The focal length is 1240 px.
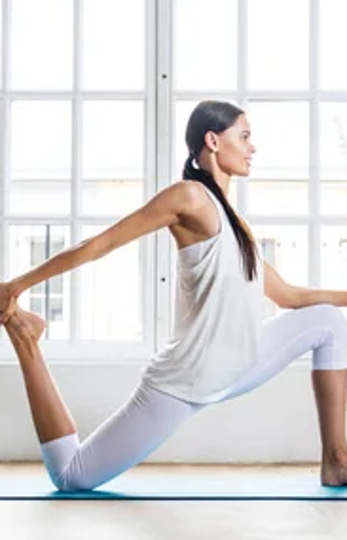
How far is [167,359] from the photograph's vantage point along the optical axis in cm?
339

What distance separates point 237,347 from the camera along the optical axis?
345 cm

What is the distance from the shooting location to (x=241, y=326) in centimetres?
345

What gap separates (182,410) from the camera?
3.37 meters

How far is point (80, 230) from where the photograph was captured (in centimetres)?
466

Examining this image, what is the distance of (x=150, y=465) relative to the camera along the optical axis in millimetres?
4338

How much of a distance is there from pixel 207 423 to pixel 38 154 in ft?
3.95

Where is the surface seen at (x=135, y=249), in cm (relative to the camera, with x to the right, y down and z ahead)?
(-14, -8, 468)

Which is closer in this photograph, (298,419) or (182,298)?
(182,298)

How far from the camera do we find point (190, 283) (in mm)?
3487

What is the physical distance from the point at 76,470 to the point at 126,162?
1.61 metres

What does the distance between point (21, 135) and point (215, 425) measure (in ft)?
4.33

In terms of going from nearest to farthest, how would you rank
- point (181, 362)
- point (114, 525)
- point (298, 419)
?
point (114, 525) < point (181, 362) < point (298, 419)

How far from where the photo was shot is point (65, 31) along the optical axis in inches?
186

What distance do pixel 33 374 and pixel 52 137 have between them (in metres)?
1.52

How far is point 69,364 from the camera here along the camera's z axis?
4.48 m

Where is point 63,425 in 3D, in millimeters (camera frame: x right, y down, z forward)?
(-303, 428, 3404)

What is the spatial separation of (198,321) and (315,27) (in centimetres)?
174

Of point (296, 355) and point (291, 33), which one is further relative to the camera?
point (291, 33)

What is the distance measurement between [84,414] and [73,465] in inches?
41.8

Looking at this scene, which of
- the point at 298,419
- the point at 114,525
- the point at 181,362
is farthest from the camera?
the point at 298,419

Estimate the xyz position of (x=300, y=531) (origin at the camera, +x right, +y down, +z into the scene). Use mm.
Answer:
(282, 581, 2752)

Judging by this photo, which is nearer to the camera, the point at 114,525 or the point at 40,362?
the point at 114,525
